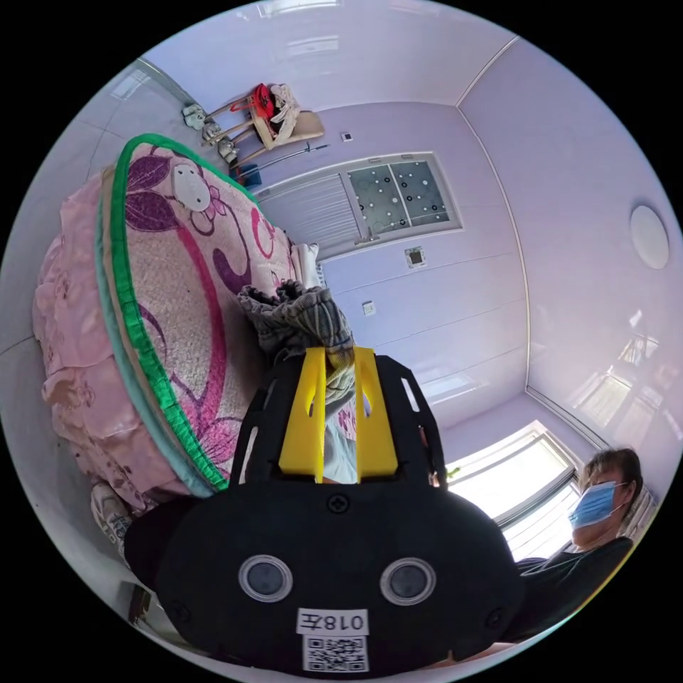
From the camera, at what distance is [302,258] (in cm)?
84.3

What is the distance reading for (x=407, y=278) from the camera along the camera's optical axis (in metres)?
2.294

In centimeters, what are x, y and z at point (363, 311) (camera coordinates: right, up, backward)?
(26.2, 36.7, -239.8)

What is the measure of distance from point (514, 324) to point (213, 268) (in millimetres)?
3568

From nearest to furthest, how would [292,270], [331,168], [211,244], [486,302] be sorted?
[211,244] → [292,270] → [331,168] → [486,302]

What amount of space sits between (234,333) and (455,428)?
3528 mm

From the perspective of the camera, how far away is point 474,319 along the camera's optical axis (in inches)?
94.64

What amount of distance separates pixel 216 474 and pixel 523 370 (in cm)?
409.6

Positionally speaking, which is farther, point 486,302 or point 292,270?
point 486,302

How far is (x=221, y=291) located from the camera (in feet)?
0.871

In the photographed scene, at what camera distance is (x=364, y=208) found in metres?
2.107

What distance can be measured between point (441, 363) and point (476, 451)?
1.445 metres

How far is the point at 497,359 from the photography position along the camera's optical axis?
255.0 centimetres

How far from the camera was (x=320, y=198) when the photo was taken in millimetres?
2063

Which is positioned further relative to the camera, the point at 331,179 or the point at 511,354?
the point at 511,354

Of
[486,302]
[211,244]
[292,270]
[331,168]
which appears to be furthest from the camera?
[486,302]

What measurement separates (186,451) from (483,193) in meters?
3.557

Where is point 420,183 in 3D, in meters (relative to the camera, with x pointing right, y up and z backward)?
(0.997, 2.031, -1.985)

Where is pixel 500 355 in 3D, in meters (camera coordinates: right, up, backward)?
(2.466, -0.198, -2.530)

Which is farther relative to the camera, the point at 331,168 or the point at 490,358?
the point at 490,358

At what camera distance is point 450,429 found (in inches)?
110.53

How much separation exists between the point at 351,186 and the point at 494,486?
163.08 inches

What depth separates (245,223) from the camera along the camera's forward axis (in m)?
0.376
